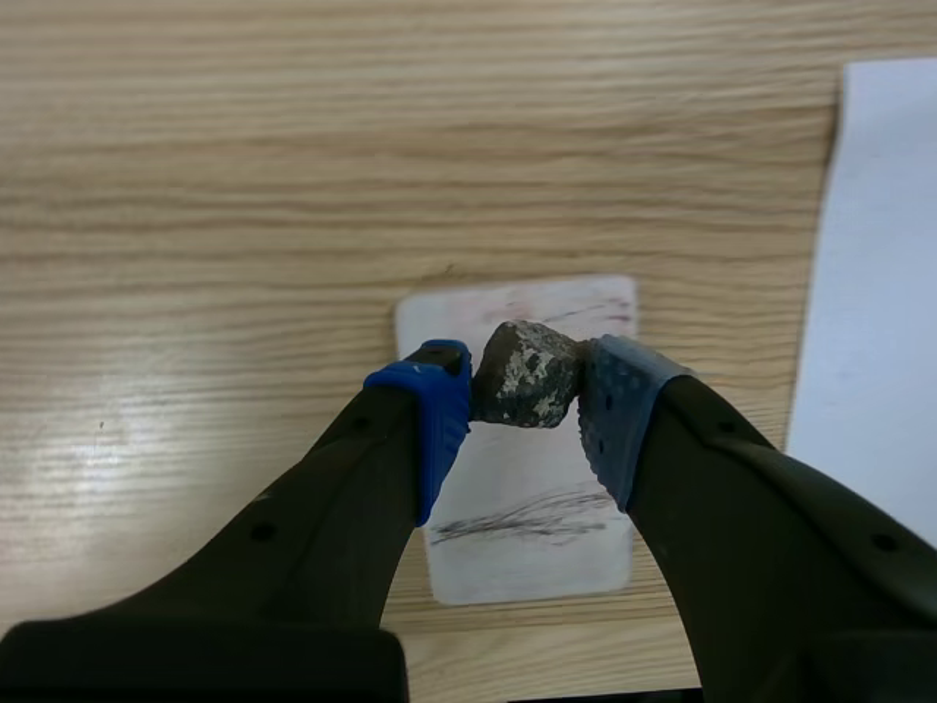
Which of the streak plate at (516, 563) and the mineral at (527, 375) is at the greater distance from the camera?
the streak plate
For a 0.9 centimeters opening, is the mineral at (527, 375) narrow enough? Answer yes or no.
no
